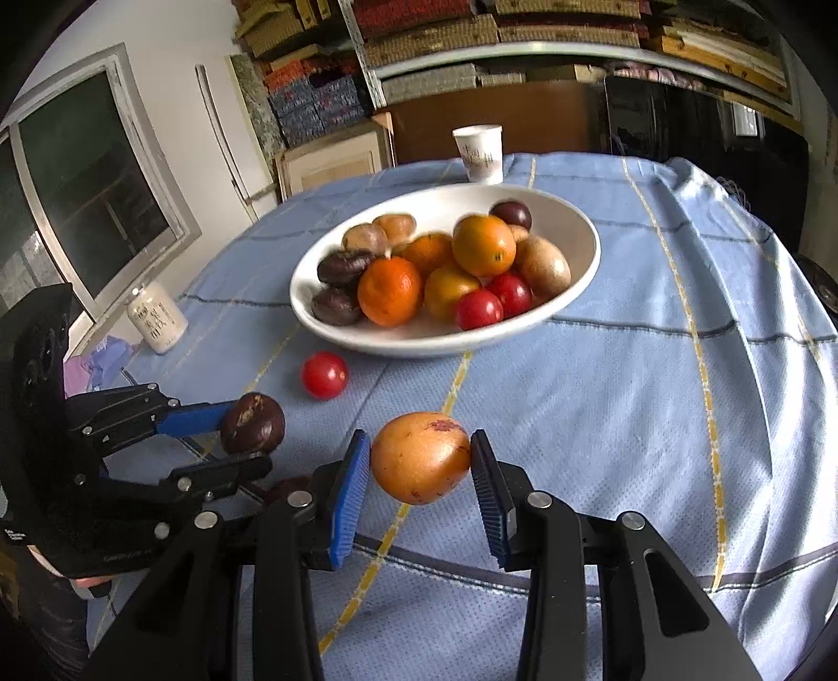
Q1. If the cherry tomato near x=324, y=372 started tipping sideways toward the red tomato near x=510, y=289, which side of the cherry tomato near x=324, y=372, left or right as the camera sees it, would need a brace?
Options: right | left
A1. right

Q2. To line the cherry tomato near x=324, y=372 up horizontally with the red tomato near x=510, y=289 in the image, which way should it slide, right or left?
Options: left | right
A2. right

